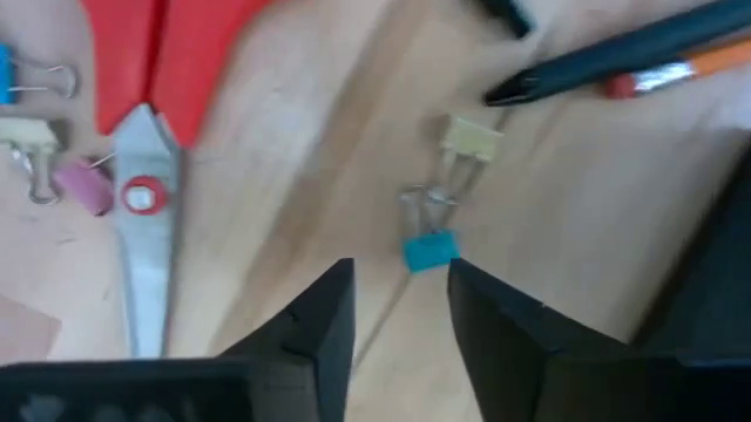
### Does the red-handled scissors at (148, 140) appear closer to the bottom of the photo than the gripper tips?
no

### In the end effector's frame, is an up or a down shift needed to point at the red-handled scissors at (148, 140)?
up

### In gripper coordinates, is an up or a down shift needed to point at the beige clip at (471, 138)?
up

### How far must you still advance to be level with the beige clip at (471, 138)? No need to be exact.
roughly 2cm

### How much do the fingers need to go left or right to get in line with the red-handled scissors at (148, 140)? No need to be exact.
7cm left

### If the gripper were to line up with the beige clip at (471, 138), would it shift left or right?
right

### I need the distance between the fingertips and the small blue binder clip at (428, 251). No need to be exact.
roughly 1cm

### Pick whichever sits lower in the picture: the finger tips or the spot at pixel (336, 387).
the spot at pixel (336, 387)

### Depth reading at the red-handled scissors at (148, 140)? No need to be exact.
roughly 10cm

